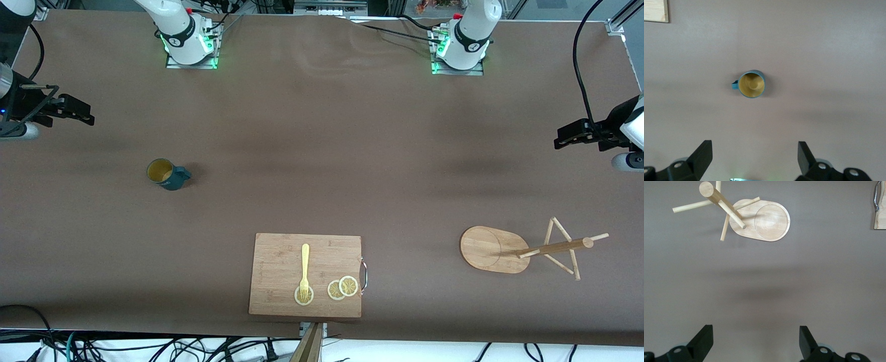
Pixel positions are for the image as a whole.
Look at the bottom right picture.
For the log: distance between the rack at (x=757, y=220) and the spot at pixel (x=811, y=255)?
9.2 inches.
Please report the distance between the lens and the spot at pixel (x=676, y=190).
19.6 inches.
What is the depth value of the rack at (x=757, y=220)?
20.2 inches.
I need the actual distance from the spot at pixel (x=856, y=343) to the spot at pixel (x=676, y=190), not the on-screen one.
36.6 inches.
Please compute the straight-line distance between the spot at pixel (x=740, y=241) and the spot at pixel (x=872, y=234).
19.2 inches.
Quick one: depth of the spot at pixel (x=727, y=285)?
22.5 inches.
